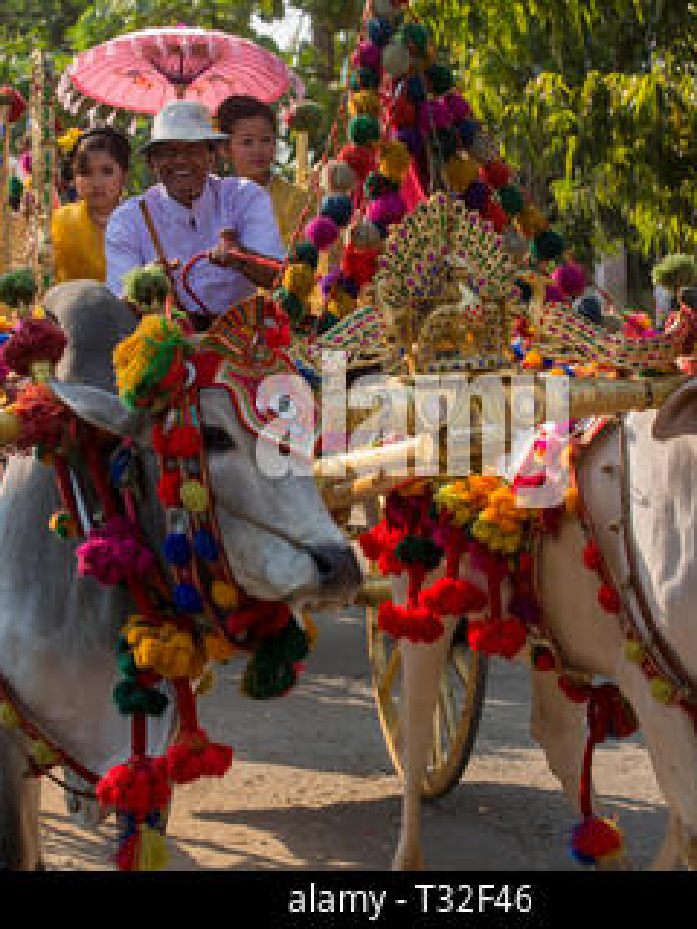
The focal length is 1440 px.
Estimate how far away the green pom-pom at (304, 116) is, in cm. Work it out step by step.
Endpoints: (288, 116), (324, 116)
True span ~ 18.8 cm
Span in the image = 324 - 288 = 36 px
Depth = focal length * true span / span in the image = 1440 * 18.8 / 36 = 752.0 cm
